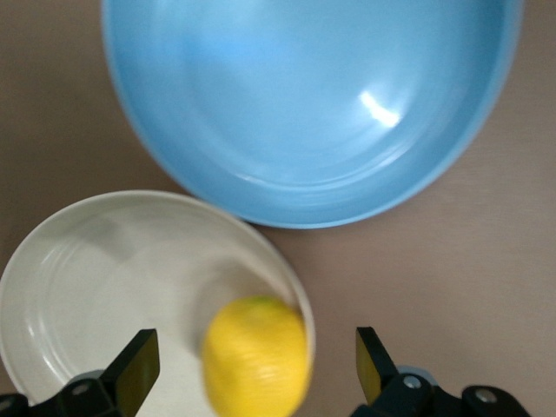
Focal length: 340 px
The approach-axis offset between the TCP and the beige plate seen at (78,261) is 53 millimeters.
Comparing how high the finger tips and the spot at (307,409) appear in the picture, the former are higher.
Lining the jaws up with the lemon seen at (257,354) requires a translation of 1 millimeter left and 14 millimeters down.
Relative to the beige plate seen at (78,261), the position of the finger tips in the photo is lower.
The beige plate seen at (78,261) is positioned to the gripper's left.
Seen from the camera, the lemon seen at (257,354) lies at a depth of 169 millimeters.
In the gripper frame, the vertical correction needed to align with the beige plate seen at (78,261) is 21 millimeters up.
